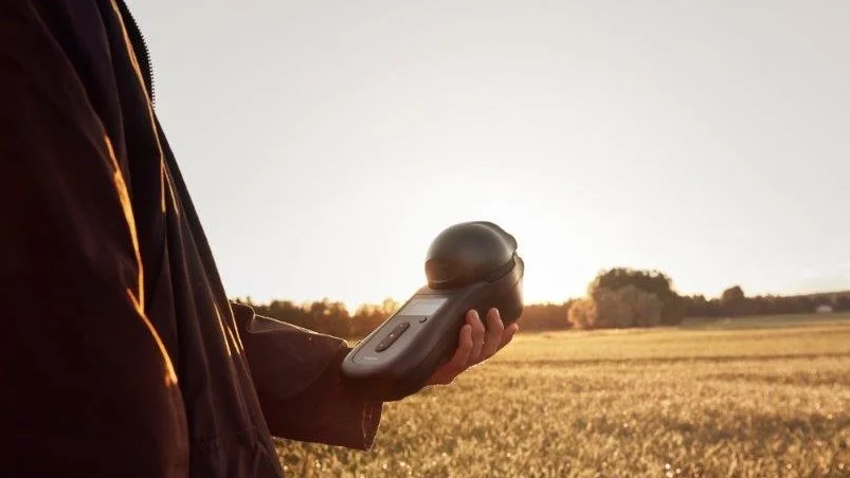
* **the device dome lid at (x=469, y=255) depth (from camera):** 81.2 cm
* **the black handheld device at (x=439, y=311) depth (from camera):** 79.3 cm
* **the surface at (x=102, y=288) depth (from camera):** 44.7 cm
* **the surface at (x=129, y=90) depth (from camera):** 51.2 cm
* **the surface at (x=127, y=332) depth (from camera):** 44.9 cm
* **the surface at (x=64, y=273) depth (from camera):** 44.4 cm
